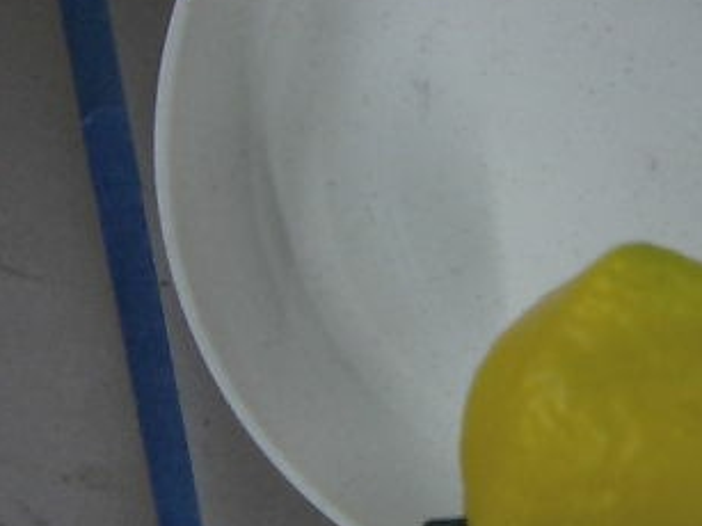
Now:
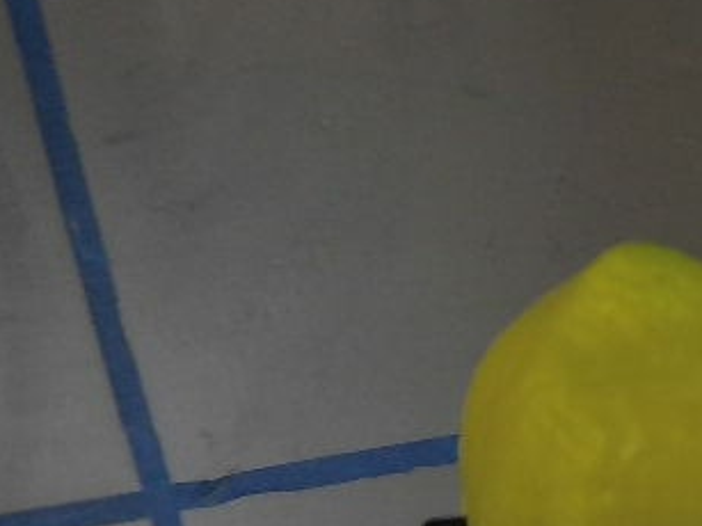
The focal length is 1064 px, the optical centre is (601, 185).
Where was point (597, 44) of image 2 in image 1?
out of view
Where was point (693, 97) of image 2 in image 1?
out of view
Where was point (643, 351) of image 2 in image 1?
moved
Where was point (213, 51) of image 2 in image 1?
out of view
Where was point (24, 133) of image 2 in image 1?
out of view
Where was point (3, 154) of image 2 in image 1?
out of view
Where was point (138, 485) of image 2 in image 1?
out of view
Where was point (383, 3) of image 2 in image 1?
out of view
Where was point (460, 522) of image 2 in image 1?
on the gripper
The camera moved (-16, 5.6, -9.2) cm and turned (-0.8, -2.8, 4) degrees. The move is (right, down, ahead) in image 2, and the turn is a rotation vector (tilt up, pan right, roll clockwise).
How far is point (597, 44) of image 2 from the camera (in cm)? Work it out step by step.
Same point in image 1: out of view, so can't triangulate
Depth by eye: about 32.8 cm
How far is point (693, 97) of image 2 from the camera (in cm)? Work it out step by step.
Same point in image 1: out of view, so can't triangulate
Depth by eye: about 33.1 cm
